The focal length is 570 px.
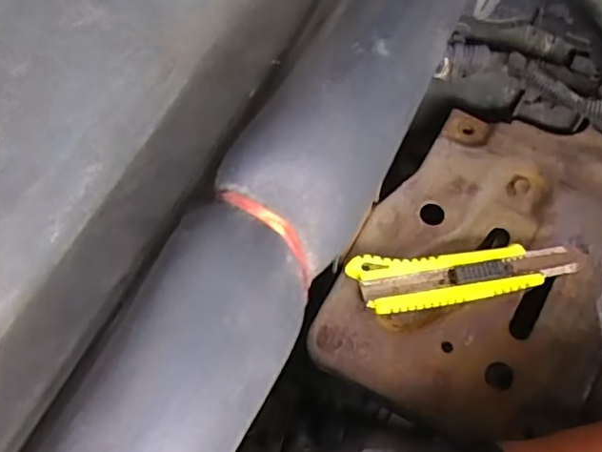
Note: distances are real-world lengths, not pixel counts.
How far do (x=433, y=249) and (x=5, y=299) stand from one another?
1.110ft

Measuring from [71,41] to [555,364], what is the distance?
0.36 m

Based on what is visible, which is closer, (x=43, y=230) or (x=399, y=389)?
(x=43, y=230)

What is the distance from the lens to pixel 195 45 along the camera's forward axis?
4.49 inches

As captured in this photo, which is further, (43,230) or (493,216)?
(493,216)

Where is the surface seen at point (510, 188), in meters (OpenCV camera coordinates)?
(0.155, -0.028, 0.431)

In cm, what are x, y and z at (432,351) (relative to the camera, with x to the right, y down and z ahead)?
(8.6, 8.2, 38.0)

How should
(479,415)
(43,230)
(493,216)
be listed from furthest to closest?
1. (493,216)
2. (479,415)
3. (43,230)

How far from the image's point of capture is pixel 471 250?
403 millimetres

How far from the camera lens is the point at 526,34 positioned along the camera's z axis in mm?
411

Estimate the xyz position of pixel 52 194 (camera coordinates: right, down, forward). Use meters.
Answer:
(-0.043, -0.006, 0.099)

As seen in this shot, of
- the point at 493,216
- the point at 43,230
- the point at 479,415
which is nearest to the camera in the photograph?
the point at 43,230

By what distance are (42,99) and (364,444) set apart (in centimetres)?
23.2

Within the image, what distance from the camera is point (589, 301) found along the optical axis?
389mm

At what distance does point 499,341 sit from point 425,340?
49 millimetres

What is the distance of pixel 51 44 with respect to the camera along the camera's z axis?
110mm

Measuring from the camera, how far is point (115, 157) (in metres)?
0.10

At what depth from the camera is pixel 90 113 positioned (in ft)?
0.35

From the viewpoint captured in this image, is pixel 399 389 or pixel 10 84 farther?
pixel 399 389

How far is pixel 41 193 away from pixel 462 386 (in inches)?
12.97

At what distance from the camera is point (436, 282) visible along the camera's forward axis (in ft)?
1.28

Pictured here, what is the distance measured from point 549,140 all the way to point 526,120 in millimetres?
24

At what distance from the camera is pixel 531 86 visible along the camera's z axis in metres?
0.40
